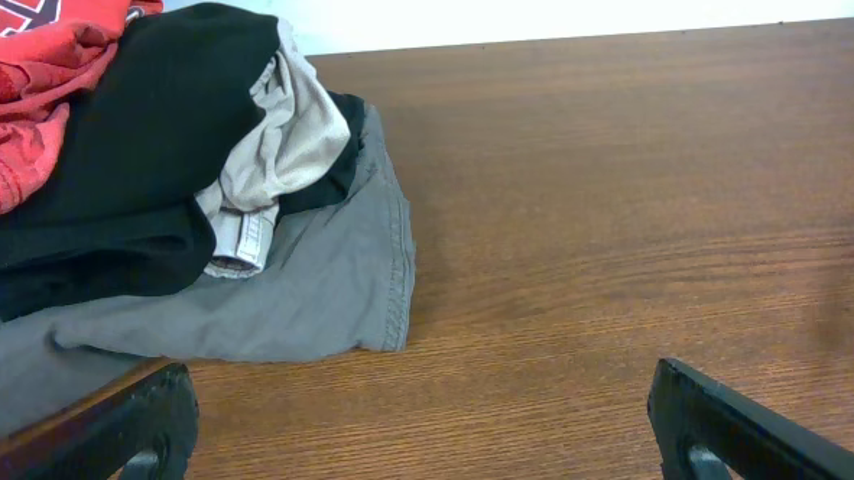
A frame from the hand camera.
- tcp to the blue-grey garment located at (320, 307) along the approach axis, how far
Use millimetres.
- It's 128 millimetres.
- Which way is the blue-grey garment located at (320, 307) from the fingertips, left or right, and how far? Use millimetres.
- It's 55 millimetres to the left.
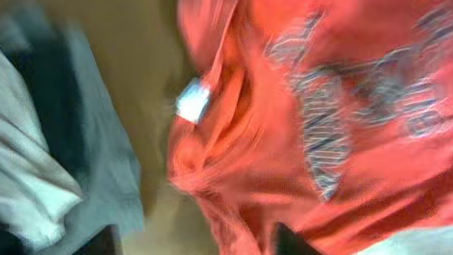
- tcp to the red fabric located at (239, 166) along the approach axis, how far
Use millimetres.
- It's 192 millimetres.
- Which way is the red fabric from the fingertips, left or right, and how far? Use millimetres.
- It's 47 millimetres to the right.
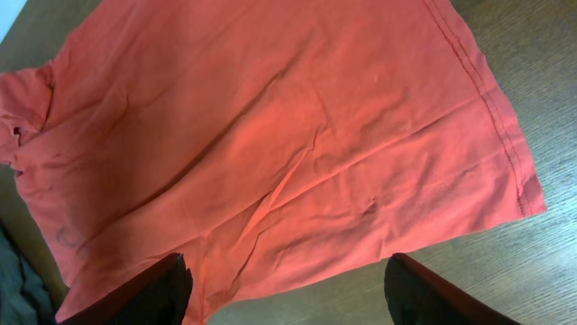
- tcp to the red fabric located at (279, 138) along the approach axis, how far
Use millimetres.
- It's 243 millimetres.
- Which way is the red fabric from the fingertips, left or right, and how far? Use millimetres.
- It's 9 millimetres to the left.
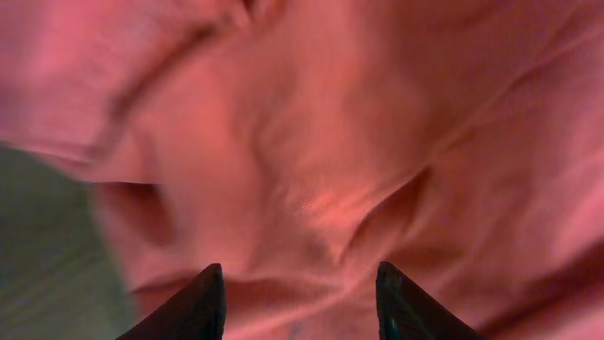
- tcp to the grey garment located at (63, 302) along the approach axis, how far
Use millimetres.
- It's 34 millimetres.
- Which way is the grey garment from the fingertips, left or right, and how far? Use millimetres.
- It's 117 millimetres to the left.
